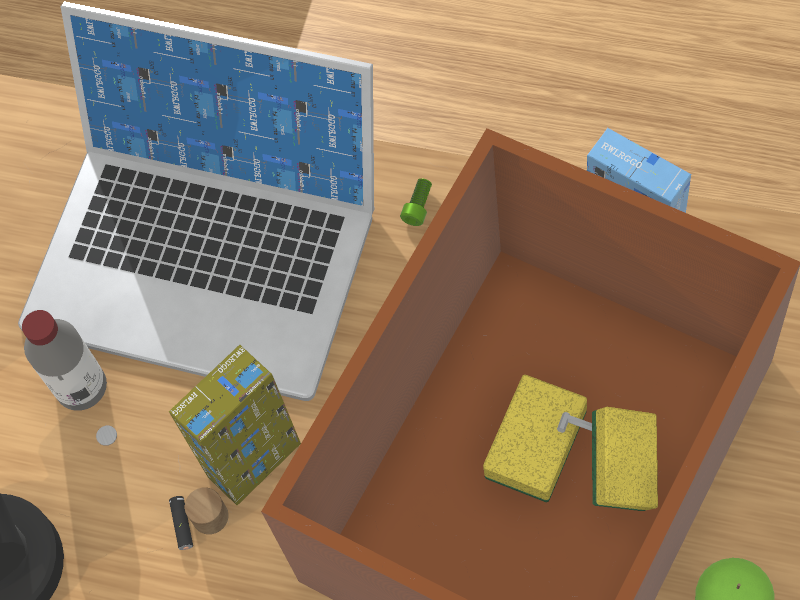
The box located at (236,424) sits 1.50 m from the camera.
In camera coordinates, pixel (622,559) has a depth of 1.58 m.
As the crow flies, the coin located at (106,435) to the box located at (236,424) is 0.22 m.
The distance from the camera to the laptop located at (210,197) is 1.76 m.
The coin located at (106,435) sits 1.67 m from the camera.
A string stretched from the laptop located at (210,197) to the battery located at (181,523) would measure 0.35 m.
